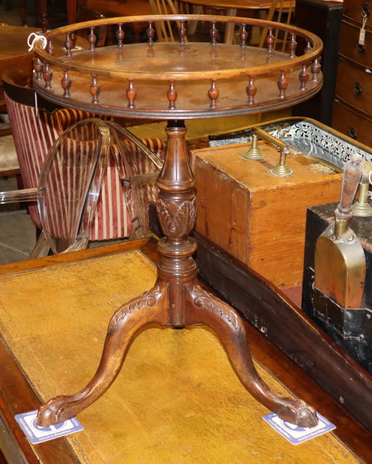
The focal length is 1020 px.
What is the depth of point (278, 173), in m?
2.288
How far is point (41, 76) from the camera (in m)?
1.883
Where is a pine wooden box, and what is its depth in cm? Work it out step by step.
Position in the image: (260, 207)
Endpoints: (192, 153), (304, 242)
Apparent size = sqrt((304 - 192)**2 + (242 - 153)**2) = 143 px
Physical size ~ 32.3 cm
Depth = focal length * physical size / apparent size = 1020 * 32.3 / 143 = 230.4 cm
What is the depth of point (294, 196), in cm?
226.2
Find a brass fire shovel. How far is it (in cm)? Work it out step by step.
Position in the image: (342, 247)
Endpoints: (339, 305), (354, 154)
Apparent size = sqrt((354 - 339)**2 + (305 - 154)**2) = 152 px
Physical size ~ 27.8 cm
Depth = focal length * physical size / apparent size = 1020 * 27.8 / 152 = 186.6 cm
